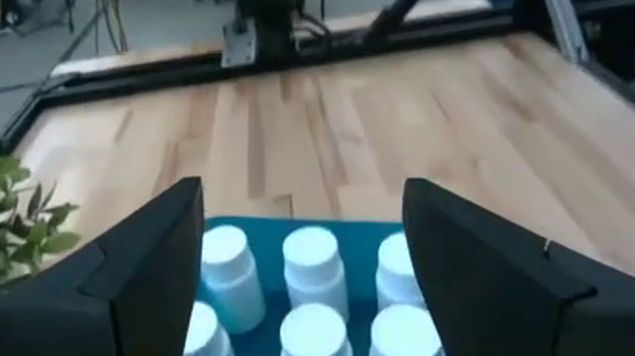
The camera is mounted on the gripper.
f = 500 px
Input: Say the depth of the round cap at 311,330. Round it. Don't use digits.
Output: twenty-six centimetres
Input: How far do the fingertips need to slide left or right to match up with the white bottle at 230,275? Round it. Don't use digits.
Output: three centimetres left
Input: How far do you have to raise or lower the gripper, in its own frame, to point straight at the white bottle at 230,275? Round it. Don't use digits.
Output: fifteen centimetres down
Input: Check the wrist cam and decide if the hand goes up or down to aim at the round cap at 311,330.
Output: down
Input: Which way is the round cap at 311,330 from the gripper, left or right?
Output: right
